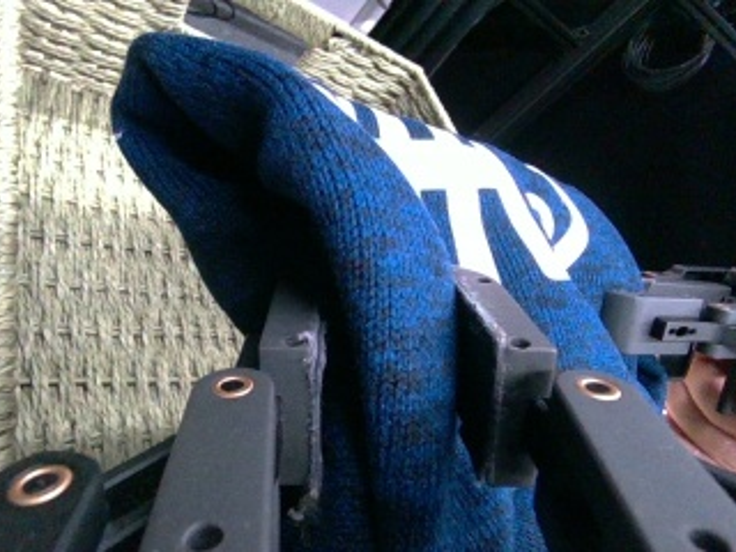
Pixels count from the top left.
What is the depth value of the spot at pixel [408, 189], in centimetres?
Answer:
9.2 centimetres
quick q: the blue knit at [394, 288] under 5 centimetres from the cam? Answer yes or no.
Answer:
no
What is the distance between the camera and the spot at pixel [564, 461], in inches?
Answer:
2.6 inches
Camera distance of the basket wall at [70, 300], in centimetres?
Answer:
22.8 centimetres
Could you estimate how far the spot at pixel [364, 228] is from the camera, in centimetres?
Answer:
8.3 centimetres
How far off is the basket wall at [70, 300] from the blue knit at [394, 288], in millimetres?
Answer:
205 millimetres
